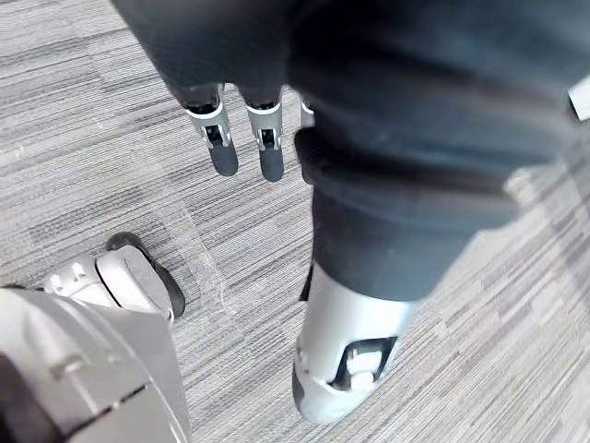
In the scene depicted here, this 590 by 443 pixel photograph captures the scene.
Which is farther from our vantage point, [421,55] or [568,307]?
[568,307]

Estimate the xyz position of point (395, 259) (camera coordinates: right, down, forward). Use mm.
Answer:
(20, 7, 62)

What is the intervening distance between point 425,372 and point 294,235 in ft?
1.63

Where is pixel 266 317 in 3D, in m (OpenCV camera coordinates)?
(-0.080, 0.185, 0.599)

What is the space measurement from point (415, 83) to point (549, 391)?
1.25 metres

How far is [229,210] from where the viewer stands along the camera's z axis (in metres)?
0.59

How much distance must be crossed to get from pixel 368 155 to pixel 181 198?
572 millimetres

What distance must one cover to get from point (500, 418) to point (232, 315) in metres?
0.82

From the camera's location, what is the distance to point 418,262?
6.2 cm

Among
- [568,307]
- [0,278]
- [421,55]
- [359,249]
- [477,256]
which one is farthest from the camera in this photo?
[568,307]

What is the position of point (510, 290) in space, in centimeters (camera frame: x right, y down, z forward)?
(63.4, 18.6, 87.4)

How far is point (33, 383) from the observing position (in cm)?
8.8

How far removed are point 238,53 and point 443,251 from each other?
0.06 meters

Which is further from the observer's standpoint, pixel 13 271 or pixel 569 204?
pixel 569 204

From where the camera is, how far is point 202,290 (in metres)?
0.56

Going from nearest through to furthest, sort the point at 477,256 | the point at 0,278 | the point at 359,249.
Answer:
the point at 359,249 < the point at 0,278 < the point at 477,256

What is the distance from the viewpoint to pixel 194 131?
0.58 meters

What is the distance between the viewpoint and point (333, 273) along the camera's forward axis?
71mm

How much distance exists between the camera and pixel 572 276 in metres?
0.99

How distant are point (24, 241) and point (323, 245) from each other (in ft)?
2.03

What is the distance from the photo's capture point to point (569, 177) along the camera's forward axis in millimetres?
1054

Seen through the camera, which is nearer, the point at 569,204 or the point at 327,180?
the point at 327,180

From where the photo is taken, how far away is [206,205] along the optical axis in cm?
57.8
